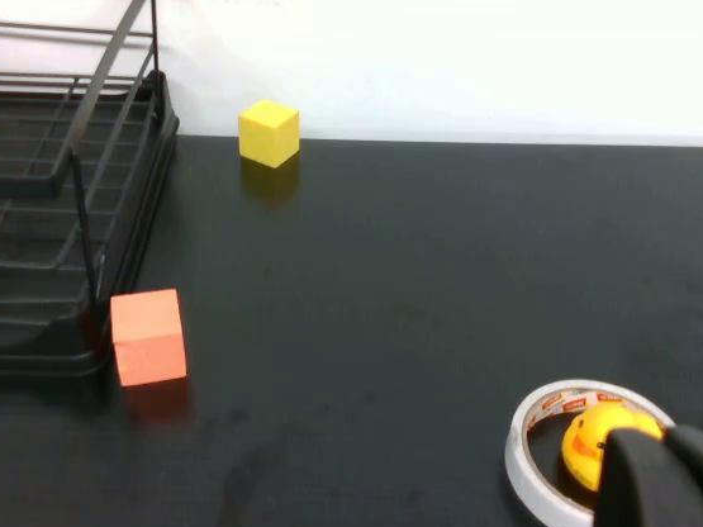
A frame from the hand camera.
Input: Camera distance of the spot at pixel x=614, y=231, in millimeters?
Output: Roughly 595 millimeters.
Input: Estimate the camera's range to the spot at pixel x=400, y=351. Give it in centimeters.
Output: It's 47.2 centimeters away.
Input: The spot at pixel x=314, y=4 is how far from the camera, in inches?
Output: That's 24.6 inches.
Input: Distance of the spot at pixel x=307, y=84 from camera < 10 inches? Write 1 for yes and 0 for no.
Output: 0
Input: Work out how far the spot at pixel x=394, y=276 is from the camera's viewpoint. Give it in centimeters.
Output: Maybe 52.7 centimeters.
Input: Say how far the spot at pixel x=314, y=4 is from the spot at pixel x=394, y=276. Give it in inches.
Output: Somewhere around 9.6 inches.
